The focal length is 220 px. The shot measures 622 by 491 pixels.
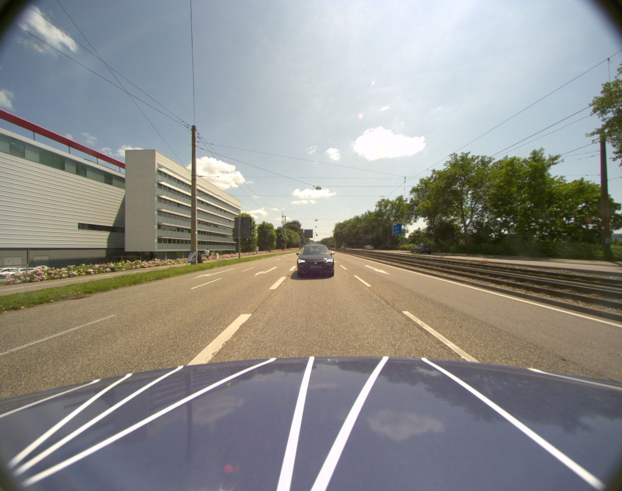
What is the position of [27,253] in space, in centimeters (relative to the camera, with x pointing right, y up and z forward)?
(-5518, -113, 4238)

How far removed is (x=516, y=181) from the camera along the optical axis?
26803mm

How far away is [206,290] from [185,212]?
66089 mm

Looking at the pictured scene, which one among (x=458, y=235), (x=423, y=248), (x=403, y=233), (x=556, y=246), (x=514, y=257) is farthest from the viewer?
(x=403, y=233)

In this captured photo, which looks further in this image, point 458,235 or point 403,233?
point 403,233

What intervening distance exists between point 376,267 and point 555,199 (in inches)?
1018

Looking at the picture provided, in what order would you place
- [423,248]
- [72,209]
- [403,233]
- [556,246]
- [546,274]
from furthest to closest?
[403,233] > [72,209] > [423,248] > [556,246] > [546,274]

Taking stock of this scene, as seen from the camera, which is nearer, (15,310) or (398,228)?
(15,310)

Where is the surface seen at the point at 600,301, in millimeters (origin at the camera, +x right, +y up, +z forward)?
(8383, -1555, 6350)

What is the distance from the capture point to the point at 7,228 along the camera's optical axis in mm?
39488

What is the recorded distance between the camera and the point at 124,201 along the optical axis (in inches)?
2495

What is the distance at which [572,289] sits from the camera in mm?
7248

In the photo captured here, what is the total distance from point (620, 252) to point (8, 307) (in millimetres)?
35912

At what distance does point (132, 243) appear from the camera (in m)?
53.1

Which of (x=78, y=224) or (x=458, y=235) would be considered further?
(x=78, y=224)

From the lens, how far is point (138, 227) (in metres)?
53.0

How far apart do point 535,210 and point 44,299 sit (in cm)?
4115

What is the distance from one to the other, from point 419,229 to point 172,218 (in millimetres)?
71159

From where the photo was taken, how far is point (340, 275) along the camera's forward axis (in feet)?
39.1

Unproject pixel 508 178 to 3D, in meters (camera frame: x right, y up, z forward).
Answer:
(25.25, 9.01, 28.14)

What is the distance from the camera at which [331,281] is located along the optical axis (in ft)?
32.7

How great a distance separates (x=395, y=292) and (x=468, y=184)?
45062mm

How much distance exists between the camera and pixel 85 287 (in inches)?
350
